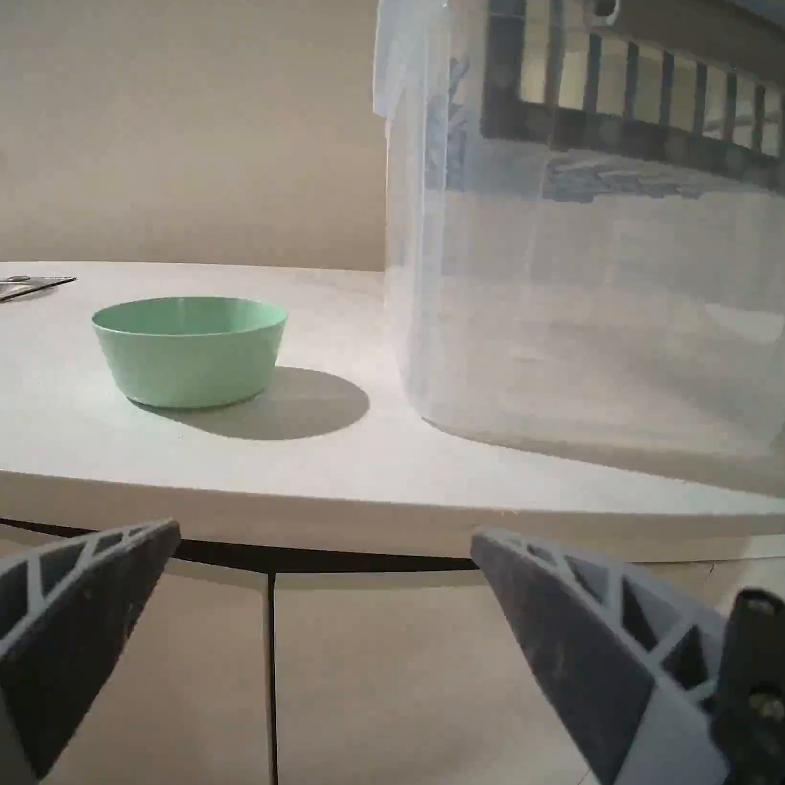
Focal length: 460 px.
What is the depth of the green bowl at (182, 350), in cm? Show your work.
Actual size ≈ 9.7 cm
Edge pixels: (103, 352), (277, 352)
Size in the image = 277 - 103 = 174 px
Distance = focal length × actual size / size in the image = 460 × 9.7 / 174 = 25.6 cm
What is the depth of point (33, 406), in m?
0.260
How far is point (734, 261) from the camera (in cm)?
19.8
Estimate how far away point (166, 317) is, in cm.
32.9
